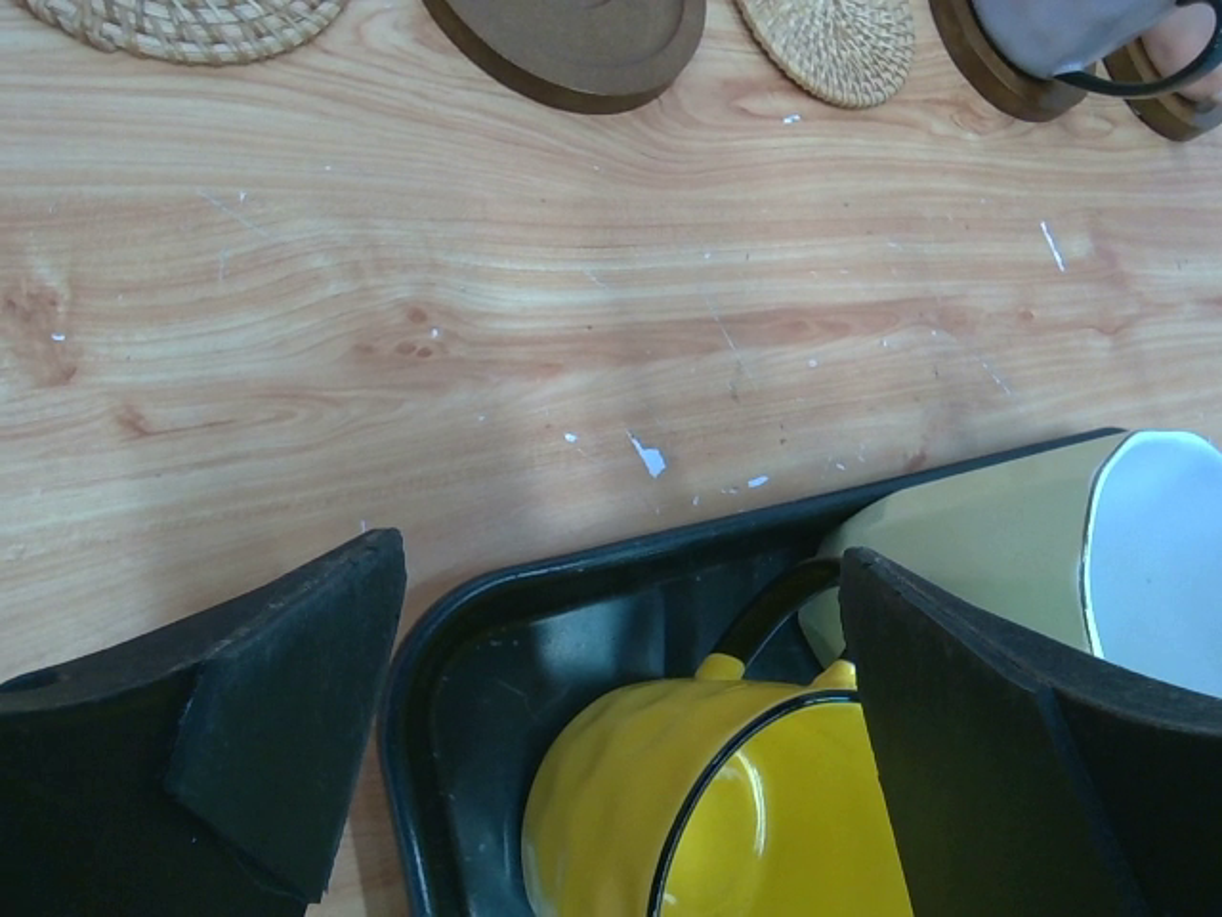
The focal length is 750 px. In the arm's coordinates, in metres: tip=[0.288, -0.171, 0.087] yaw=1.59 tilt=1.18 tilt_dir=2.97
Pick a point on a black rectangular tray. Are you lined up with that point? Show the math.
Black rectangular tray: pixel (527, 640)
Where the gripper would land, going straight down: (539, 583)
Error right in the image ≈ 0.006 m
Error up in the image ≈ -0.014 m
Image right, in the arm's axes = (cos(yaw), sin(yaw)) = (cos(1.59), sin(1.59)) = (-0.019, 1.000)
Image up, in the arm's axes = (-sin(yaw), cos(yaw)) = (-1.000, -0.019)
Move = error right · image right + error up · image up = 0.006 · (-0.019, 1.000) + (-0.014) · (-1.000, -0.019) = (0.014, 0.006) m
Goal = tip + move = (0.288, -0.171) + (0.014, 0.006) = (0.302, -0.165) m
Distance to move = √(0.014² + 0.006²) = 0.015 m
Lined up (within 0.02 m)? 0.015 < 0.02, so yes
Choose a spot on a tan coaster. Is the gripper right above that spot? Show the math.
Tan coaster: pixel (846, 48)
Where the gripper would land, going straight down: (539, 583)
Error right in the image ≈ 0.125 m
Error up in the image ≈ 0.232 m
Image right, in the arm's axes = (cos(yaw), sin(yaw)) = (cos(1.59), sin(1.59)) = (-0.019, 1.000)
Image up, in the arm's axes = (-sin(yaw), cos(yaw)) = (-1.000, -0.019)
Move = error right · image right + error up · image up = 0.125 · (-0.019, 1.000) + 0.232 · (-1.000, -0.019) = (-0.234, 0.121) m
Goal = tip + move = (0.288, -0.171) + (-0.234, 0.121) = (0.054, -0.050) m
Distance to move = √((-0.234)² + 0.121²) = 0.263 m
Lined up (within 0.02 m)? 0.263 ≥ 0.02, so no
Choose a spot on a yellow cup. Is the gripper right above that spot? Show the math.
Yellow cup: pixel (778, 826)
Where the gripper would land, going straight down: (539, 583)
Error right in the image ≈ 0.075 m
Error up in the image ≈ -0.063 m
Image right, in the arm's axes = (cos(yaw), sin(yaw)) = (cos(1.59), sin(1.59)) = (-0.019, 1.000)
Image up, in the arm's axes = (-sin(yaw), cos(yaw)) = (-1.000, -0.019)
Move = error right · image right + error up · image up = 0.075 · (-0.019, 1.000) + (-0.063) · (-1.000, -0.019) = (0.062, 0.076) m
Goal = tip + move = (0.288, -0.171) + (0.062, 0.076) = (0.350, -0.095) m
Distance to move = √(0.062² + 0.076²) = 0.098 m
Lined up (within 0.02 m)? 0.098 ≥ 0.02, so no
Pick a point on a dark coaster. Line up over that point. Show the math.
Dark coaster: pixel (579, 56)
Where the gripper would land, going straight down: (539, 583)
Error right in the image ≈ 0.007 m
Error up in the image ≈ 0.178 m
Image right, in the arm's axes = (cos(yaw), sin(yaw)) = (cos(1.59), sin(1.59)) = (-0.019, 1.000)
Image up, in the arm's axes = (-sin(yaw), cos(yaw)) = (-1.000, -0.019)
Move = error right · image right + error up · image up = 0.007 · (-0.019, 1.000) + 0.178 · (-1.000, -0.019) = (-0.178, 0.004) m
Goal = tip + move = (0.288, -0.171) + (-0.178, 0.004) = (0.110, -0.167) m
Distance to move = √((-0.178)² + 0.004²) = 0.178 m
Lined up before moving (within 0.02 m)? 0.178 ≥ 0.02, so no
